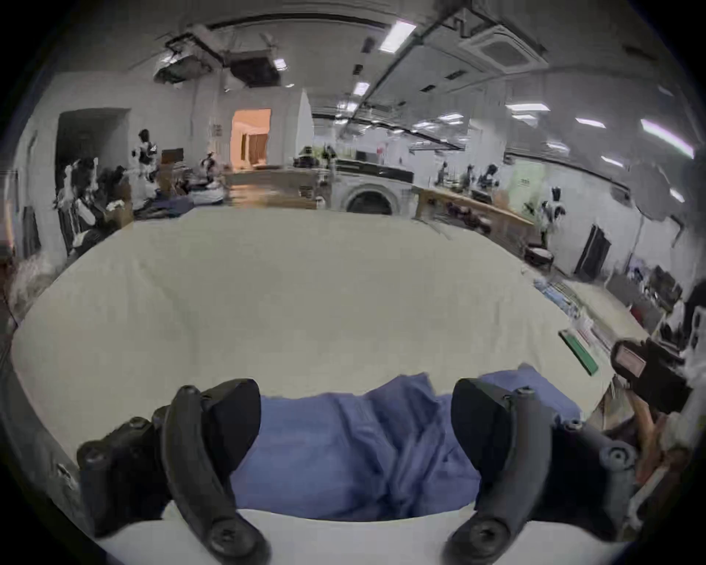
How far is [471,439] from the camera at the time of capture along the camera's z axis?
0.227ft

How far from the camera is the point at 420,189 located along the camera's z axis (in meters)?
1.390

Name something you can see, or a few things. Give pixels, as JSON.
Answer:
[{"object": "crumpled blue shirt", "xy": [343, 451]}]

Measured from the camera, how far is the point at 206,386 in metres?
0.213
